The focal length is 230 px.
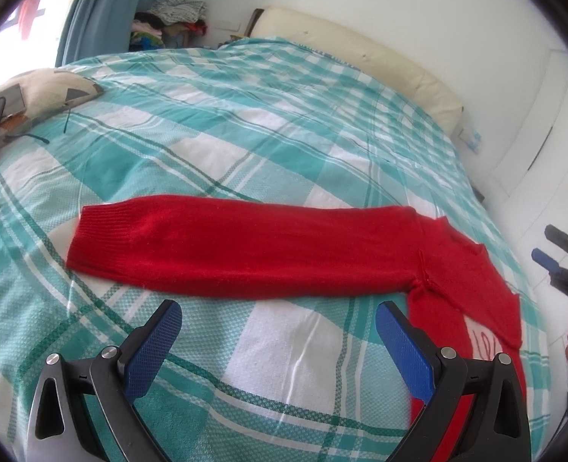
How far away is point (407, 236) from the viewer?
0.291 m

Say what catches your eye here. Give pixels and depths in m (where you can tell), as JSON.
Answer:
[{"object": "patterned pillow", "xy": [46, 93]}, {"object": "white motif", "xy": [485, 344]}, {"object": "cream headboard cushion", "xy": [356, 48], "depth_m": 1.159}, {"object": "teal checked bedspread", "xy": [243, 135], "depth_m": 0.322}, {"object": "small red sweater", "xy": [280, 249], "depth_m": 0.202}]

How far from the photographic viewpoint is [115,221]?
154mm

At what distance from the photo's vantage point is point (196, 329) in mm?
134

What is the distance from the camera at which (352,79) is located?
44.79 inches

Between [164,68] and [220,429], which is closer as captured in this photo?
[220,429]

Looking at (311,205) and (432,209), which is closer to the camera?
(311,205)

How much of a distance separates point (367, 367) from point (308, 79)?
4.245 ft

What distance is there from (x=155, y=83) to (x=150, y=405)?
22.00 inches

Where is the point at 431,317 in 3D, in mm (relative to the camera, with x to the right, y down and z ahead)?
(159, 92, 203)

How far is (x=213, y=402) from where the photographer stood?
0.104 metres

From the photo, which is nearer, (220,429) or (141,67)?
(220,429)

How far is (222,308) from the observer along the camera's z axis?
151 mm

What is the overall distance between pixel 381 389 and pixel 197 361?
13.8 cm

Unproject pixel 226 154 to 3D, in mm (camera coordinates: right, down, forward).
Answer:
(-72, -96, 276)

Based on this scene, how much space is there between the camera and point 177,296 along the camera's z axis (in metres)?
0.144

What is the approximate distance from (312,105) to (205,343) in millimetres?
727

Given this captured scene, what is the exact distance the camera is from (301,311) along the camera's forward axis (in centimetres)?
16.8
